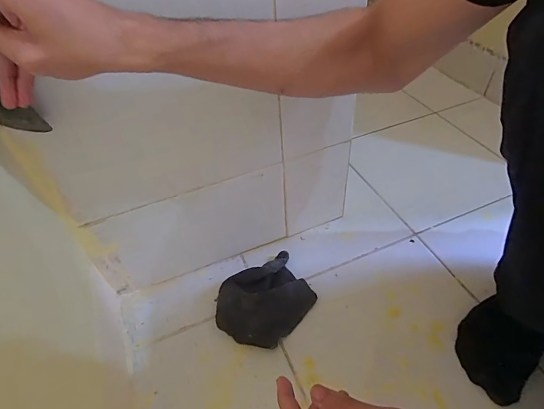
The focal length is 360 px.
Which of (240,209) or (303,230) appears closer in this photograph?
(240,209)

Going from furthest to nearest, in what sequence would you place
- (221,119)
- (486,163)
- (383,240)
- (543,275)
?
(486,163) > (383,240) > (543,275) > (221,119)

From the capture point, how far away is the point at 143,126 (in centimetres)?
40.6

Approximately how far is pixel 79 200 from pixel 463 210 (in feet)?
2.081

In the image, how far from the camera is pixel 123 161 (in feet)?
1.398

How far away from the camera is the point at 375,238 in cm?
63.6

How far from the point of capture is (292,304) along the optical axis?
1.801 feet

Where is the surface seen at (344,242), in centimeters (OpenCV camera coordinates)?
(12.9, 6.7, 63.2)

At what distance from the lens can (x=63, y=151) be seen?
0.389 metres

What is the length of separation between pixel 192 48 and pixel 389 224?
0.486m

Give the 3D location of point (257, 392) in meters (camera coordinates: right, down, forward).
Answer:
(-0.019, 0.248, 0.474)

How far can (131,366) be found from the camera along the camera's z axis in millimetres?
495

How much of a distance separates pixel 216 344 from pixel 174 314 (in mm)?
86

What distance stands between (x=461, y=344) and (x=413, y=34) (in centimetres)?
41.1

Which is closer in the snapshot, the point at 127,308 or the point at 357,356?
the point at 357,356

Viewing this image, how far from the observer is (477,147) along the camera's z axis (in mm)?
802

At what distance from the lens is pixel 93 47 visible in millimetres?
263

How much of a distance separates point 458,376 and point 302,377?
0.689 feet

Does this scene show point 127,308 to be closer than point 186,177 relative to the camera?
No

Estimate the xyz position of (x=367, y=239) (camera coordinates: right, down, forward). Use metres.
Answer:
(0.170, 0.063, 0.635)

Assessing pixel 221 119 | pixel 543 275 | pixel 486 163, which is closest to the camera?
pixel 221 119

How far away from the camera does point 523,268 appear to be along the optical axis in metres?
0.516

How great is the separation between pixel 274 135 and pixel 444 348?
0.384 meters
